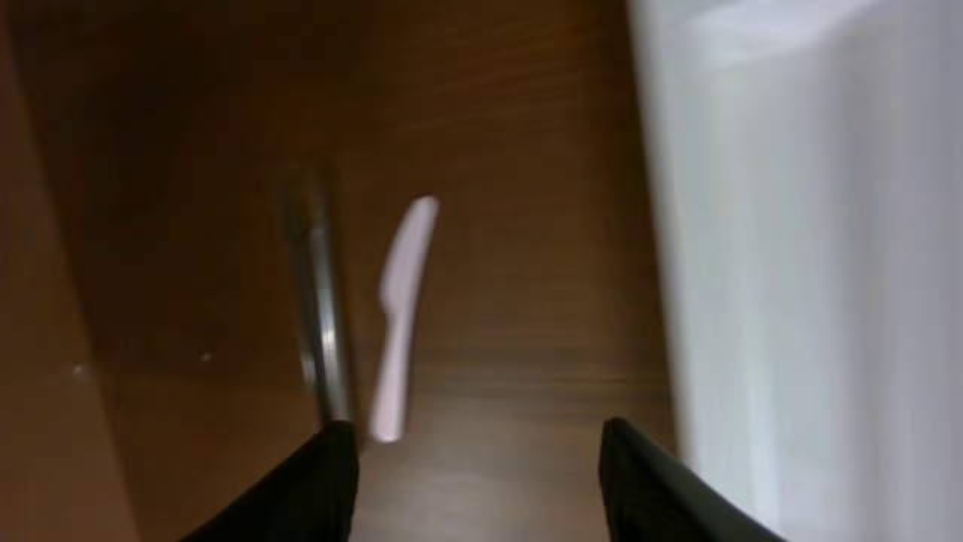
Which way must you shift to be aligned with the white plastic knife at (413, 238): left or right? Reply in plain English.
In the photo, the white plastic knife at (413, 238) is found to the left of the gripper.

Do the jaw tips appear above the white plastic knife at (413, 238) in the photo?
No.

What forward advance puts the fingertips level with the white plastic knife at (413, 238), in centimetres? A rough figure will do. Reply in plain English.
Projected onto the approach axis, the distance from the fingertips to the white plastic knife at (413, 238) comes to 22 cm.

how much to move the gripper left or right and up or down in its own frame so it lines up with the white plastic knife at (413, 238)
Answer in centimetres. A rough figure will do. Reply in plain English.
The sideways and vertical offset from the gripper's axis to the white plastic knife at (413, 238) is 4 cm left and 5 cm down.

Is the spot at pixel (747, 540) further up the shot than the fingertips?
No.

